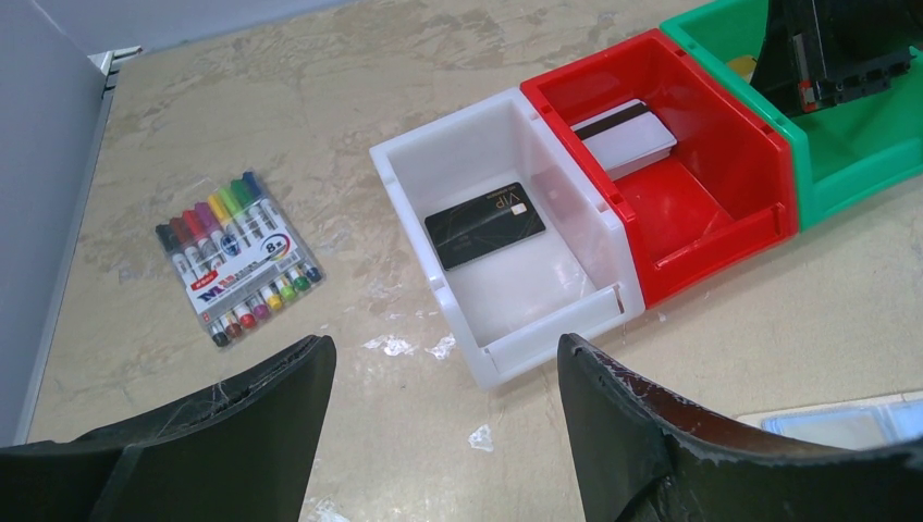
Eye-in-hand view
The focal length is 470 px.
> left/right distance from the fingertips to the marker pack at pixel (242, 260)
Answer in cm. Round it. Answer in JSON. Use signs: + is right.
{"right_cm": -18}
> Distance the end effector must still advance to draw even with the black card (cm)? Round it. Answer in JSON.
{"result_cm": 20}
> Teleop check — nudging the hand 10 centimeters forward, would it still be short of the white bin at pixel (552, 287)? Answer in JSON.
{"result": true}
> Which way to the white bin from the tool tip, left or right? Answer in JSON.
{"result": "right"}
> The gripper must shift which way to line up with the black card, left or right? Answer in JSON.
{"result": "right"}
